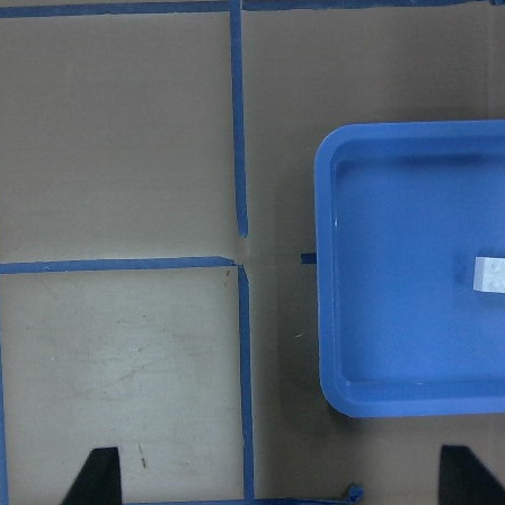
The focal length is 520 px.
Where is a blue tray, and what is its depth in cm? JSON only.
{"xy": [417, 200], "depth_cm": 49.9}
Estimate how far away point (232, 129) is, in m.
0.497
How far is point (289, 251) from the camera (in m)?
0.502
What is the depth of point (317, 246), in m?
0.469
